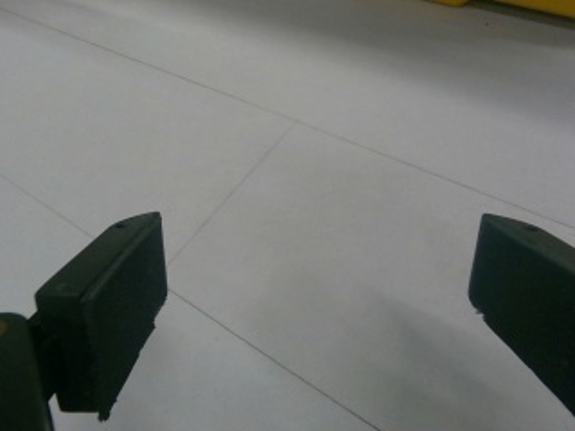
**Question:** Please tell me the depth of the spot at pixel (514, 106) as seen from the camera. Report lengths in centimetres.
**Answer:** About 18 cm.

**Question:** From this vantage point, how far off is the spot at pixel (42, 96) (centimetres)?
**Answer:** It's roughly 20 cm from the lens.

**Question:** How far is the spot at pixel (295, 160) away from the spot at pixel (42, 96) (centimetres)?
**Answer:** roughly 14 cm

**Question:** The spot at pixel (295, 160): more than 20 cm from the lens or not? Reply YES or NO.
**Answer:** NO

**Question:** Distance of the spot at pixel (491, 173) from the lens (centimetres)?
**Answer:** Maybe 15 cm.

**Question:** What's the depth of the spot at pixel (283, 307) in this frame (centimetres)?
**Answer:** Its depth is about 13 cm.

